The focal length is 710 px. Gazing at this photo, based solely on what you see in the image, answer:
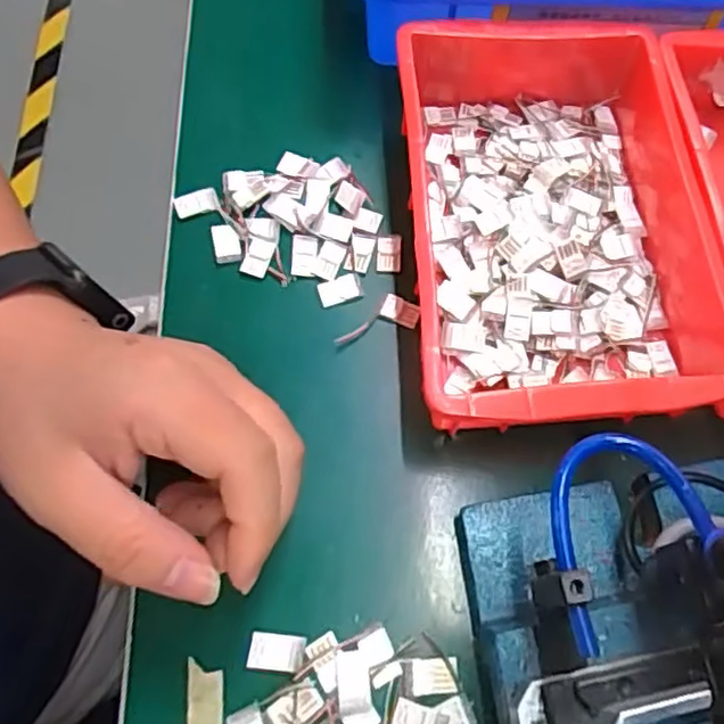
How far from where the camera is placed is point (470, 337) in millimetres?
320

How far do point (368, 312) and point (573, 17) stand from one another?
179mm

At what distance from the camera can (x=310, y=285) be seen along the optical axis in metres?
0.339

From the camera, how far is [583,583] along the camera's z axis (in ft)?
0.738

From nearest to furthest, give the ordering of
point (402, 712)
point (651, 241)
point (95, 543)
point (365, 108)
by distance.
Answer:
point (95, 543) → point (402, 712) → point (651, 241) → point (365, 108)

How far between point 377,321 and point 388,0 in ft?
0.494

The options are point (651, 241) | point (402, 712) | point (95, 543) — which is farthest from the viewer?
point (651, 241)

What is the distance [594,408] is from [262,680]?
6.28 inches

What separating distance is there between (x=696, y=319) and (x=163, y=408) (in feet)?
0.766

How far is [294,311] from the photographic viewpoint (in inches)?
13.23

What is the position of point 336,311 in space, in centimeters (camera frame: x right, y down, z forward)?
(-1.1, -2.5, 33.6)

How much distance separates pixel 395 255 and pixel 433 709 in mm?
188

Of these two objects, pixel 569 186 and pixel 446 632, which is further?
pixel 569 186

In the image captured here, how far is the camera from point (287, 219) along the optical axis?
34.6cm

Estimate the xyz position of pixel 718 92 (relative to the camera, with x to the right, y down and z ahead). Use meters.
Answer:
(0.191, -0.144, 0.341)

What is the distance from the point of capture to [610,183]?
34.3cm

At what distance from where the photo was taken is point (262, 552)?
0.253m

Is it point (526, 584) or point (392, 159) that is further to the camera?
point (392, 159)

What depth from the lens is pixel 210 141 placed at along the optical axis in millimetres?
361

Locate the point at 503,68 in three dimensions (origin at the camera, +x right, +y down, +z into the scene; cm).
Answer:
(7.4, -15.4, 34.7)

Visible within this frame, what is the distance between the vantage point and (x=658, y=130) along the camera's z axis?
0.345m

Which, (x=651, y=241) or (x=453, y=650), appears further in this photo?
(x=651, y=241)

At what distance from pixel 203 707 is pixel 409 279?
0.187 metres
